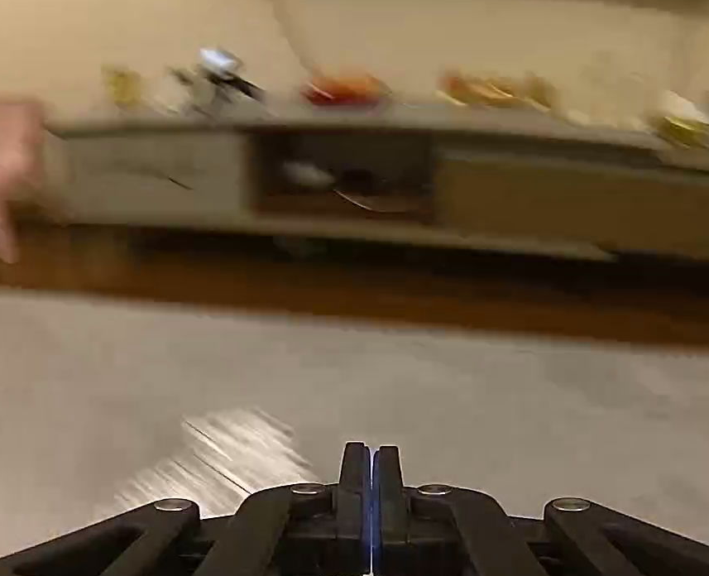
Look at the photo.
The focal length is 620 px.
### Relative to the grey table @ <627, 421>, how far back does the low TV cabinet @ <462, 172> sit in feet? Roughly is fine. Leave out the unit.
3

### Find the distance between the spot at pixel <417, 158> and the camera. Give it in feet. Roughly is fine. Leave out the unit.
5

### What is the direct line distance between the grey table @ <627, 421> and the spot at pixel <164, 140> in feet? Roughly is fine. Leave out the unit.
5

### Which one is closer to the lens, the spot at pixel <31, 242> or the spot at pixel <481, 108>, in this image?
spot at pixel <481, 108>

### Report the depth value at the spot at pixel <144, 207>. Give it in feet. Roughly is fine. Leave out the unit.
5

